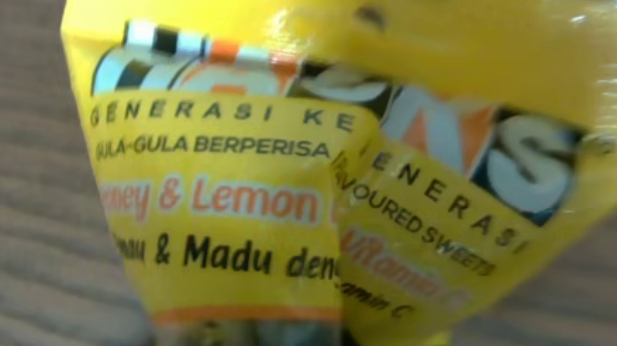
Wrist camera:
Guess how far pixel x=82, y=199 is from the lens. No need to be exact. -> Approximately 5 in.
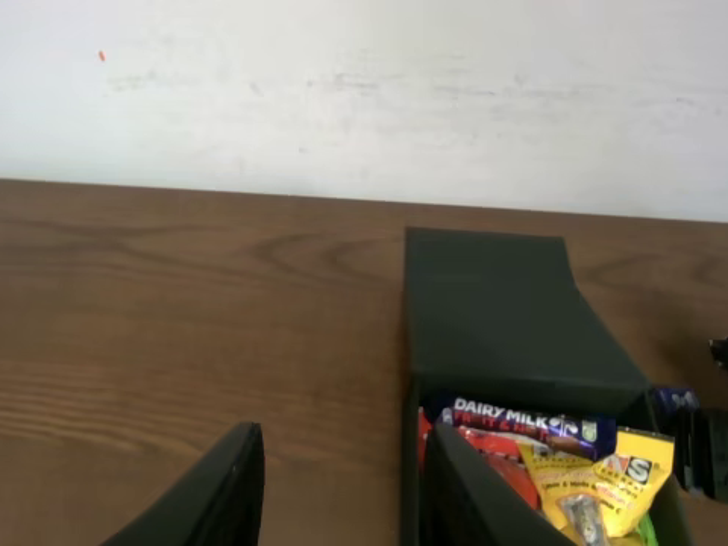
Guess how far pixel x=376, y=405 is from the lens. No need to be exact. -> Approximately 19 in.
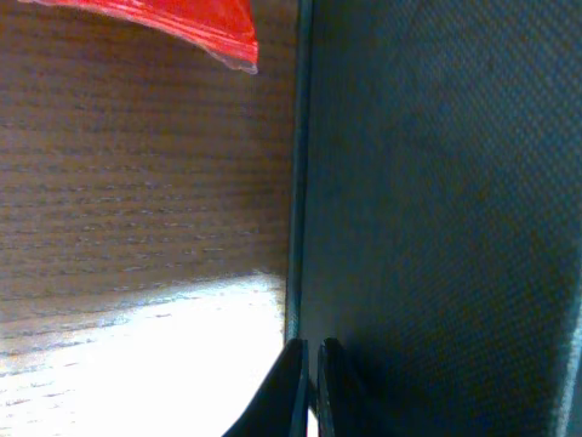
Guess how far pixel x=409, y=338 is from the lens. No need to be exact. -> Approximately 3 in.
